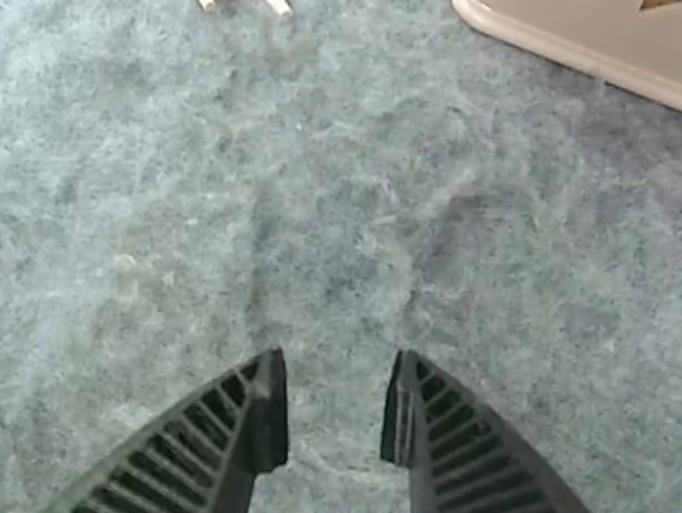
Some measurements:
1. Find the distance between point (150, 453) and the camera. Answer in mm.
Approx. 105 millimeters
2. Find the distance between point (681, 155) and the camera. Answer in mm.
Approx. 221 millimeters
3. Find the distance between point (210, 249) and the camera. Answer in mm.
Approx. 217 millimeters
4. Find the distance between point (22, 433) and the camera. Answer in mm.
Approx. 200 millimeters
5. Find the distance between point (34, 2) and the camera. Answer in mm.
Approx. 254 millimeters
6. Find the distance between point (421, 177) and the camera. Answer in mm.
Approx. 222 millimeters
